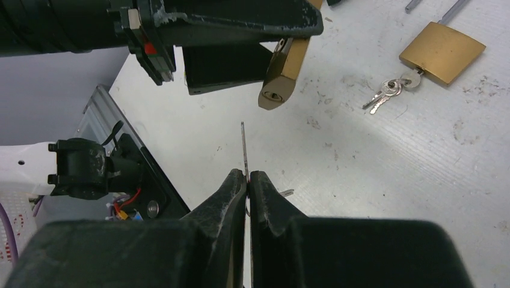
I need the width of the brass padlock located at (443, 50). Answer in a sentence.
My estimate is 2.2 in.
